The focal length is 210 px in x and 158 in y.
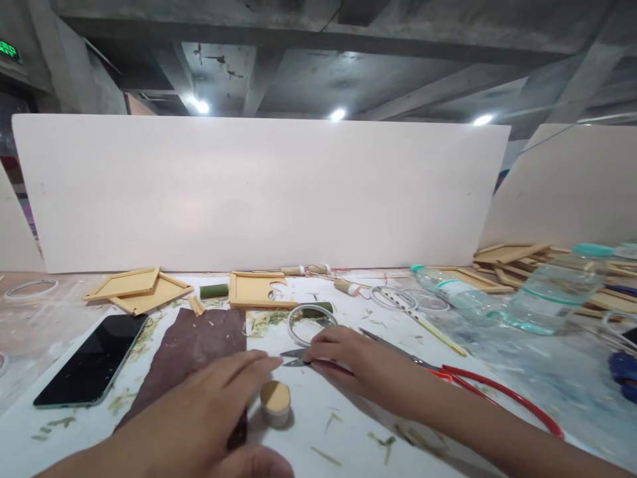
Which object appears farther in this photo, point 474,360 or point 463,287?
point 463,287

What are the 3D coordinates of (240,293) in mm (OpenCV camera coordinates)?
(-163, 155, 424)

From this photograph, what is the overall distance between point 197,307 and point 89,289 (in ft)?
0.95

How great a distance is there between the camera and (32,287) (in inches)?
11.80

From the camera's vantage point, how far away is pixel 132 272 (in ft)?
1.38

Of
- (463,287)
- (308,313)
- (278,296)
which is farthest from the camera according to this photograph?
(463,287)

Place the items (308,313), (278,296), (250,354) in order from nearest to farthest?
(250,354)
(308,313)
(278,296)

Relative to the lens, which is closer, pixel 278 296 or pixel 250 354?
pixel 250 354

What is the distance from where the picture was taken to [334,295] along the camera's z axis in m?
0.52

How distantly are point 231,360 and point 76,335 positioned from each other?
312 mm

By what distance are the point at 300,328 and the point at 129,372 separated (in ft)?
0.88

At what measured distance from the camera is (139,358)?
0.783 ft

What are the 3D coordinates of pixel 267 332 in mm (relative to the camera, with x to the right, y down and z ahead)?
(-87, 209, 351)

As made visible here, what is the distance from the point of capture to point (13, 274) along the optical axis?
32.1 cm

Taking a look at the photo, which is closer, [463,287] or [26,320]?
[26,320]

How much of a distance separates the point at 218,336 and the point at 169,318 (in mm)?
105

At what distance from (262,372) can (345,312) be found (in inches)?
10.99

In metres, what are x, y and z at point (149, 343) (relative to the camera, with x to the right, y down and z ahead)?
(-0.257, 0.220, 0.264)

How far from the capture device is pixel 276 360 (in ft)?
0.75

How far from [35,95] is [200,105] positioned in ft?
10.06

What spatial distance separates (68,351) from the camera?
0.21 meters

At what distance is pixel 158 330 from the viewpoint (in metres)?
0.29

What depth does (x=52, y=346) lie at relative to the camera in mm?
214
